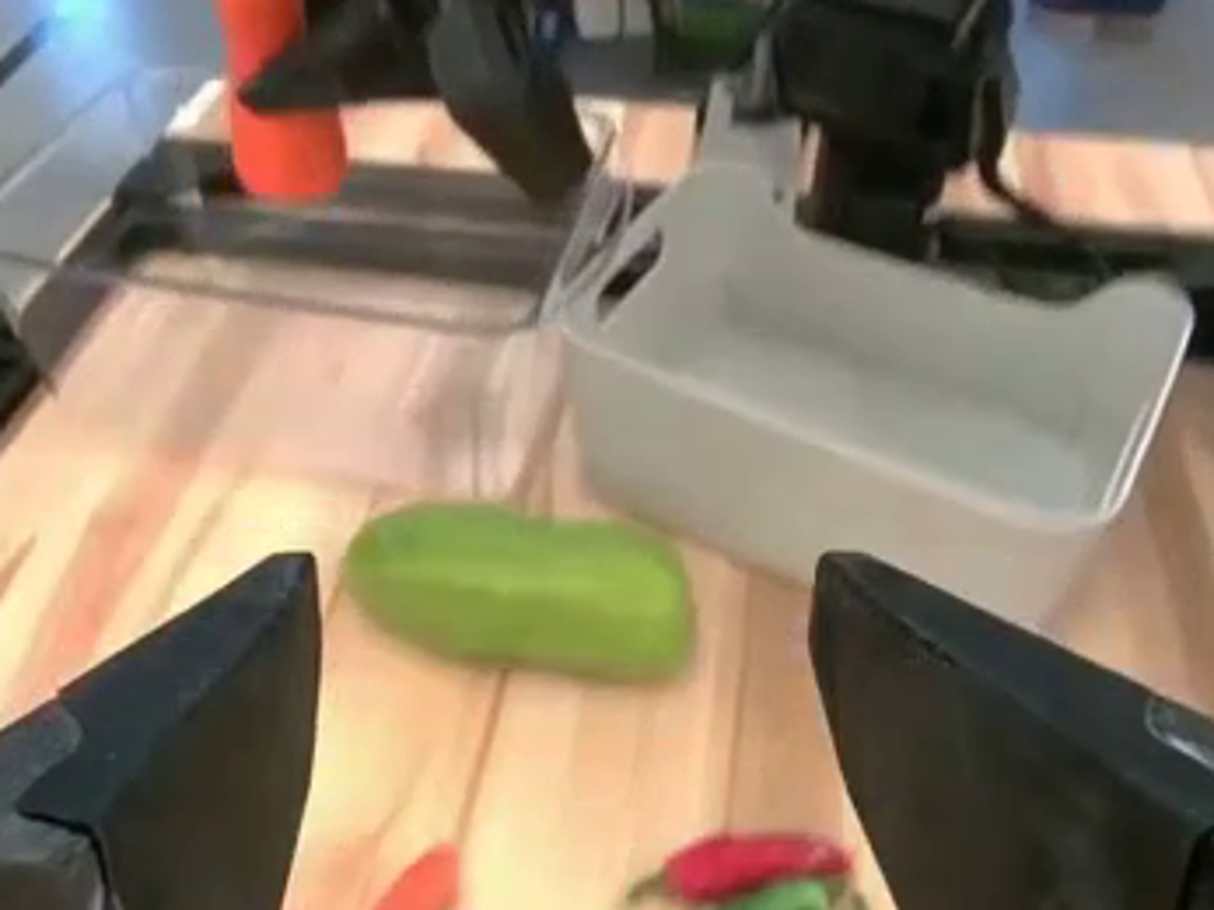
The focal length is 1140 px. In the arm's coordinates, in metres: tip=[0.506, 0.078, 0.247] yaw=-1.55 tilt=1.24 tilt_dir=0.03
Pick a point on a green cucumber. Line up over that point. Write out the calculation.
Green cucumber: at (523, 589)
Going straight down, the gripper lands: below the image
Offset right in the image ≈ 0.001 m
Offset up in the image ≈ 0.180 m
Image right, in the arm's axes = (cos(yaw), sin(yaw)) = (cos(-1.55), sin(-1.55)) = (0.021, -1.000)
Image up, in the arm's axes = (-sin(yaw), cos(yaw)) = (1.000, 0.021)
Move = offset right × image right + offset up × image up = 0.001 × (0.021, -1.000) + 0.180 × (1.000, 0.021) = (0.180, 0.003) m
Target = tip + move = (0.506, 0.078) + (0.180, 0.003) = (0.686, 0.081) m
Length of the move = √(0.180² + 0.003²) = 0.180 m
Already lined up (within 0.02 m)? 0.180 ≥ 0.02, so no
